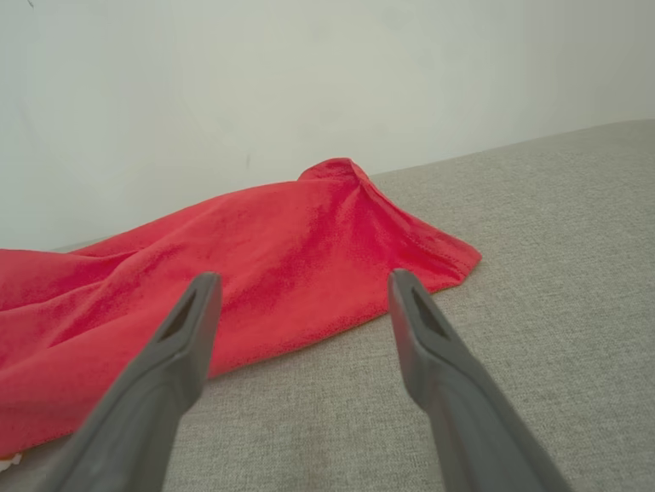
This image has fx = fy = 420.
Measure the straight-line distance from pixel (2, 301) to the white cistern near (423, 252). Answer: I can't see the white cistern here.
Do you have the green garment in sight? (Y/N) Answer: N.
